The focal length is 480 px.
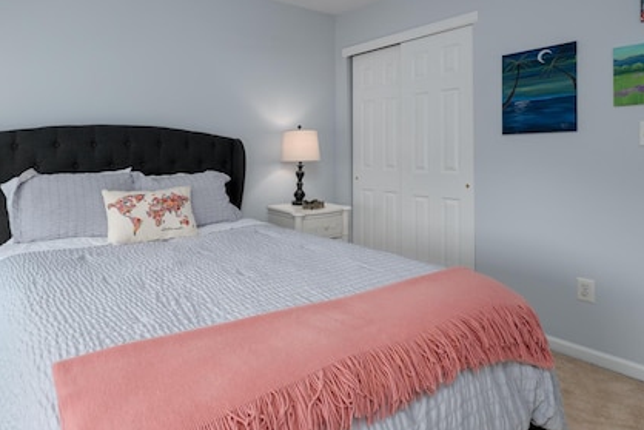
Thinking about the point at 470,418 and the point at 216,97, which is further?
the point at 216,97

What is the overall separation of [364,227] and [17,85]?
9.17 feet

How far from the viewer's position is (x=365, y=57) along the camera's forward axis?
413 cm

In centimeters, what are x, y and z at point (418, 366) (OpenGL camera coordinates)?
(23, -37, -117)

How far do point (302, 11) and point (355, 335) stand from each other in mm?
3479

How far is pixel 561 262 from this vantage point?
9.82 ft

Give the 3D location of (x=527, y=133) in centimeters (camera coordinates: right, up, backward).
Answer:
(123, 49, -310)

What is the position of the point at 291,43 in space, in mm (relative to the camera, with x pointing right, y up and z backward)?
(-266, 1389, -3974)

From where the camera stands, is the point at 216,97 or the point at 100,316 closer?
the point at 100,316

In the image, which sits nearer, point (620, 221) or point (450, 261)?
point (620, 221)

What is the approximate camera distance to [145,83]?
10.2 ft

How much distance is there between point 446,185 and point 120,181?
224cm

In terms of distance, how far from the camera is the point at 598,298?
9.32ft

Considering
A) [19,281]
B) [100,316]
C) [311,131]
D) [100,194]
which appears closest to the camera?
[100,316]

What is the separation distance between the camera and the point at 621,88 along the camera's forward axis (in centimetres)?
271

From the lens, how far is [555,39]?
2.97 metres

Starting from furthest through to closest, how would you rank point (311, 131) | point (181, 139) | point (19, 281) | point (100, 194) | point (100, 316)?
point (311, 131), point (181, 139), point (100, 194), point (19, 281), point (100, 316)

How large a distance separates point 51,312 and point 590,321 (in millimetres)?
2805

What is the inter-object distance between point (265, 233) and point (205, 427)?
1812mm

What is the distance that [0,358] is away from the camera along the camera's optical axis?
1.16m

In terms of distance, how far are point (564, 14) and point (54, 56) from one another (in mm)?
2953

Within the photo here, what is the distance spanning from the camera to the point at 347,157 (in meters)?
4.33

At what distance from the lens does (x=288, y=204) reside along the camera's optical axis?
158 inches
